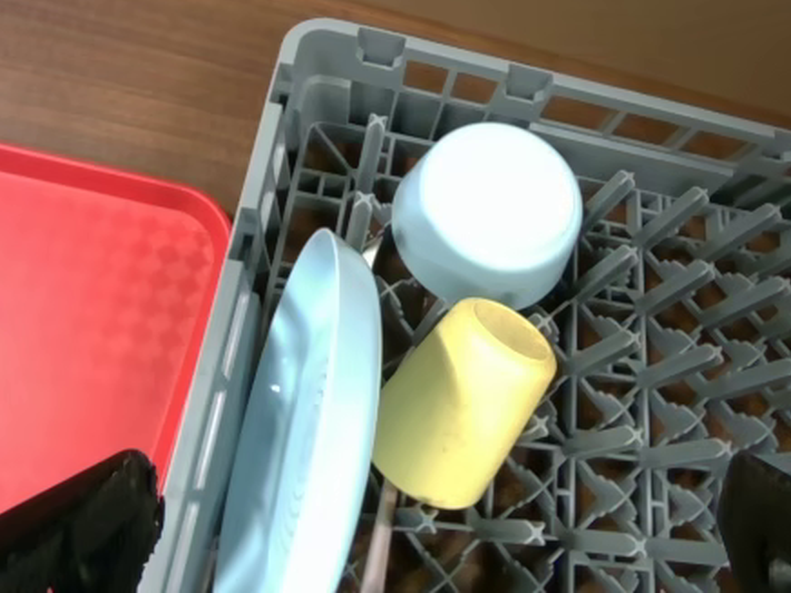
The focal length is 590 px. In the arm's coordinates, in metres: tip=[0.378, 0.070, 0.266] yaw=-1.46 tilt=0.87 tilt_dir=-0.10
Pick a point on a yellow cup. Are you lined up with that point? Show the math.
Yellow cup: at (465, 390)
Spot straight below the gripper: (362, 501)
Offset right in the picture ≈ 0.051 m
Offset up in the picture ≈ 0.049 m
Picture right, in the arm's axes = (cos(yaw), sin(yaw)) = (cos(-1.46), sin(-1.46)) = (0.111, -0.994)
Picture up, in the arm's axes = (-sin(yaw), cos(yaw)) = (0.994, 0.111)
Move = offset right × picture right + offset up × picture up = 0.051 × (0.111, -0.994) + 0.049 × (0.994, 0.111) = (0.054, -0.045) m
Target = tip + move = (0.378, 0.070) + (0.054, -0.045) = (0.432, 0.025) m
Length of the move = √(0.054² + (-0.045)²) = 0.070 m
Lined up (within 0.02 m)? 0.070 ≥ 0.02, so no
